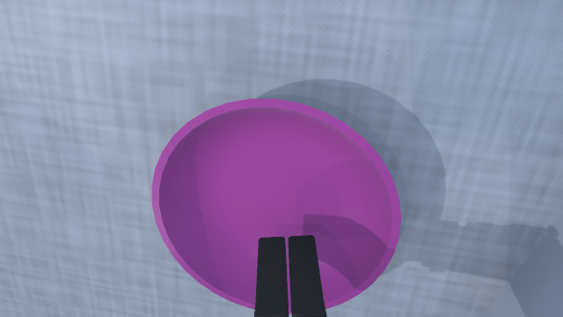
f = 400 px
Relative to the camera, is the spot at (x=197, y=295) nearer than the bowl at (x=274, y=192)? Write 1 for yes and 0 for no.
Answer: 0
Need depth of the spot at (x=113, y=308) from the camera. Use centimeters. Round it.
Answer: 22 cm
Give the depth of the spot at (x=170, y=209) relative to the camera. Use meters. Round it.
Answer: 0.16 m
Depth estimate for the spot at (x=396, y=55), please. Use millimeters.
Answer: 138 mm
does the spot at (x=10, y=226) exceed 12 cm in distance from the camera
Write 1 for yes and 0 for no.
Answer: 1
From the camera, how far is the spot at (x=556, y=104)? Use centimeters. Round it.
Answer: 14 cm
